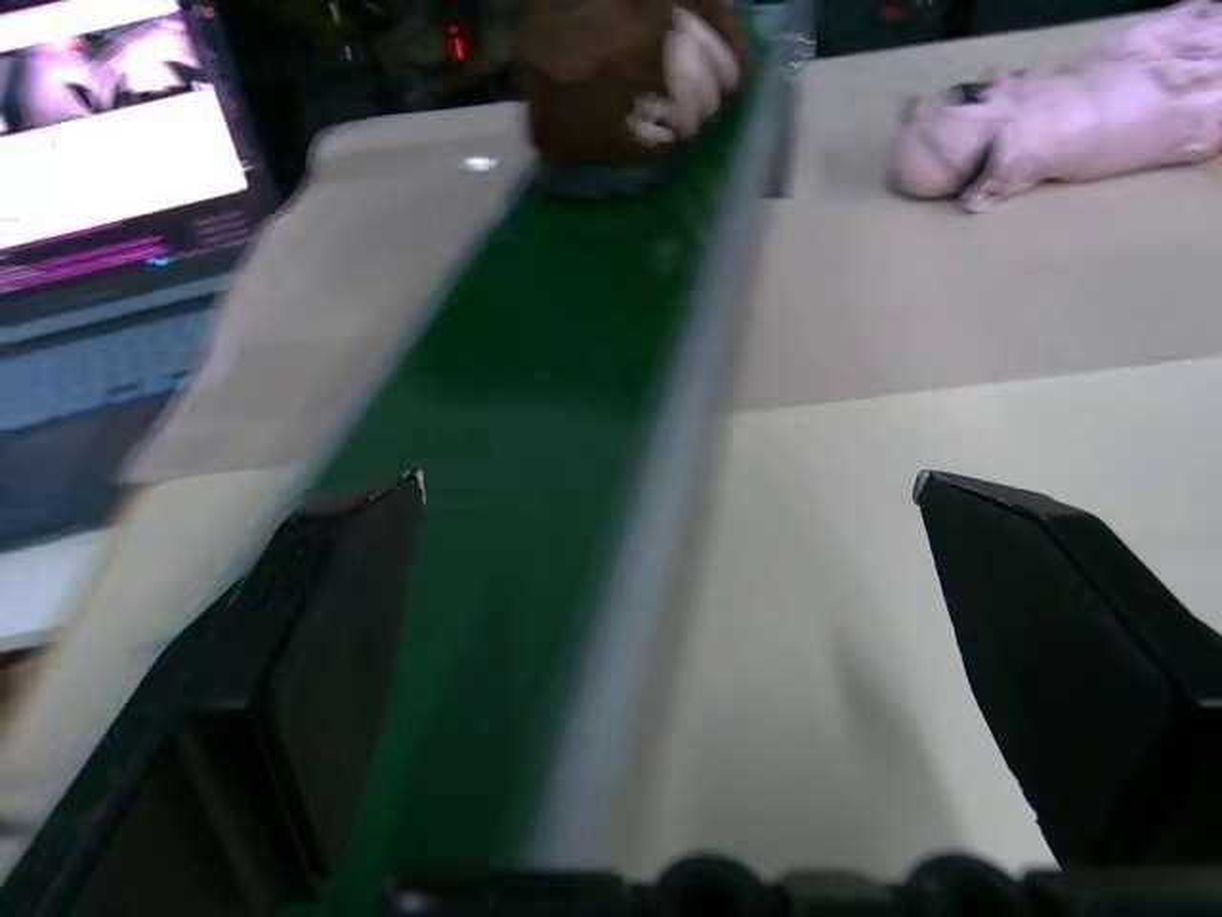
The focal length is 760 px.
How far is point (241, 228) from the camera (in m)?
0.516
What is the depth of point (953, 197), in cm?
38.1
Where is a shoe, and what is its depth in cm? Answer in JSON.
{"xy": [625, 77], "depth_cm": 27.2}
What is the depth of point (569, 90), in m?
0.274
